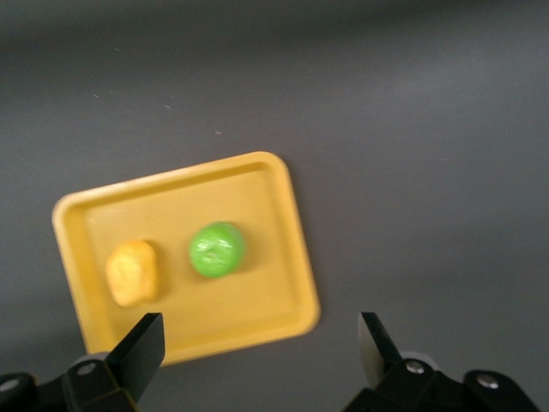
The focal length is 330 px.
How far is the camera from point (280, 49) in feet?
1.558

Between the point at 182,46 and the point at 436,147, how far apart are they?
397mm

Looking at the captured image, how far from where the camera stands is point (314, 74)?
1.567 feet

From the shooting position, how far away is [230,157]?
0.454 meters

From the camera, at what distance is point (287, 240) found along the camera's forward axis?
48.1 cm

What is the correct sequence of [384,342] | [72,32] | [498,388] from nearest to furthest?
[498,388] → [384,342] → [72,32]

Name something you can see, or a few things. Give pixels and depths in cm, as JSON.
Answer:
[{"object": "tray", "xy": [257, 300], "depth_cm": 49.6}, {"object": "potato", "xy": [133, 272], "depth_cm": 43.8}, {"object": "apple", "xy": [216, 249], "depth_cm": 43.0}]

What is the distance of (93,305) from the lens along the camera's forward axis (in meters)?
0.471

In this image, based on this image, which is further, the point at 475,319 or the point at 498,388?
the point at 475,319

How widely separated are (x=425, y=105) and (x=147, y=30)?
0.417 meters

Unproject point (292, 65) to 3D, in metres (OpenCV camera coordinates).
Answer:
(0.022, -0.204, 0.476)

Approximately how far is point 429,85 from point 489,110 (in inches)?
3.81

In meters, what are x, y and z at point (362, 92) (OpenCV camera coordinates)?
(0.124, -0.167, 0.480)

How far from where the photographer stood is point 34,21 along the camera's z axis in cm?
46.9

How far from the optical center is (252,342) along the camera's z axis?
476 millimetres

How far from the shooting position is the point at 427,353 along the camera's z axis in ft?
1.659

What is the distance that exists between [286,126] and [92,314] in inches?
15.09
